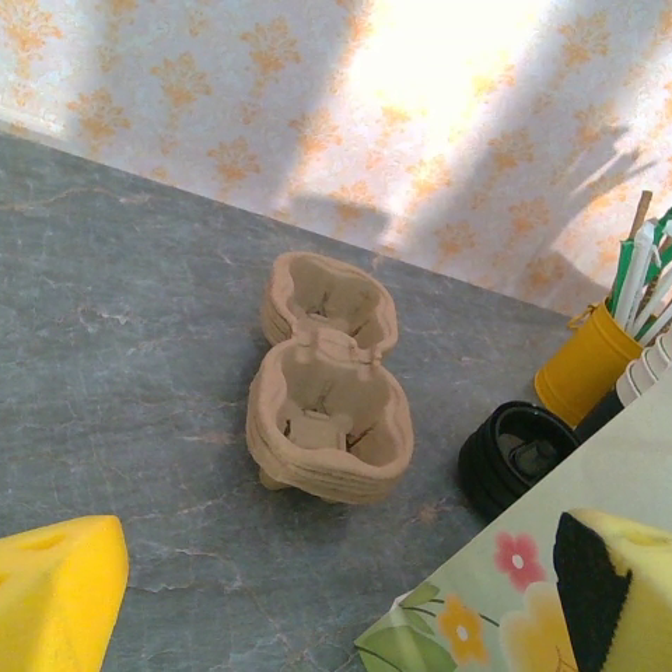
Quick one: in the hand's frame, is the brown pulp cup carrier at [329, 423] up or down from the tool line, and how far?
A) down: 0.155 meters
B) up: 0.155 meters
A
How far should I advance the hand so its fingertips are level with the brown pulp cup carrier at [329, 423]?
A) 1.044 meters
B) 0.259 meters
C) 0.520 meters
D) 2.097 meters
B
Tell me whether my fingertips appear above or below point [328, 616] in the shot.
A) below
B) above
B
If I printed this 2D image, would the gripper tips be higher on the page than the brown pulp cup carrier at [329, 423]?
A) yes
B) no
B
